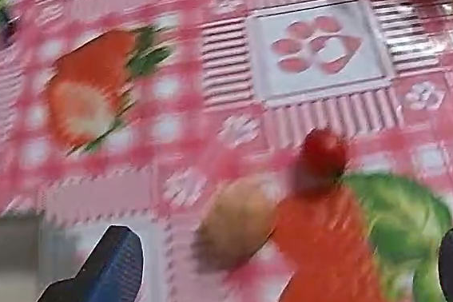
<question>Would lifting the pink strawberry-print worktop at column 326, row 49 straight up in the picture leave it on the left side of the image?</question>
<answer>no</answer>
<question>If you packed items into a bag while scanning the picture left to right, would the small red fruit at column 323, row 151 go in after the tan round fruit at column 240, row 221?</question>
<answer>yes</answer>
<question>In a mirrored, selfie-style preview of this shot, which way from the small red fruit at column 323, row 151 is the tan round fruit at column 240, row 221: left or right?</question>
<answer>right</answer>
